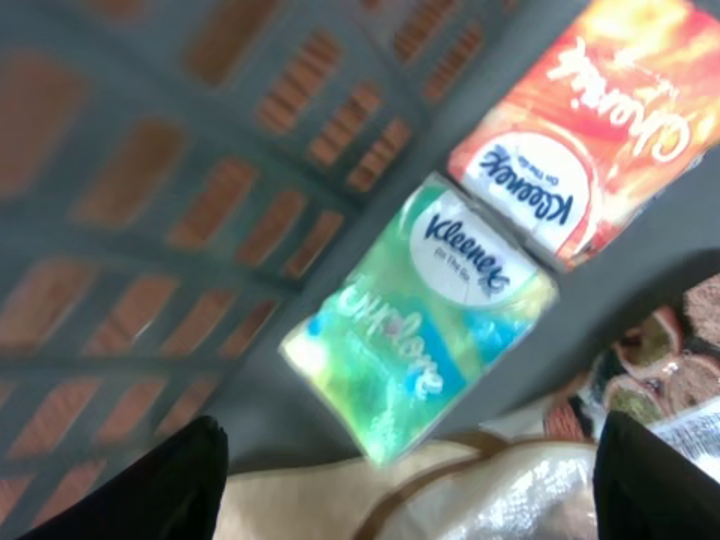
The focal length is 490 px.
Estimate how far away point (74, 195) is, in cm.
9.3
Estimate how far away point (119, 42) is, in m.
0.081
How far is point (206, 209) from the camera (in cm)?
12.0
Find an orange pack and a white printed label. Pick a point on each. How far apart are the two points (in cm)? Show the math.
Orange pack: pixel (645, 83), depth ≈ 13.2 cm
White printed label: pixel (525, 174), depth ≈ 14.0 cm
Gap in the image plane ≈ 3.9 cm
Depth gap = 14.0 - 13.2 = 0.8 cm
Total distance = √(gap in the image plane² + depth gap²) = √(3.9² + 0.8²) = 4.0 cm
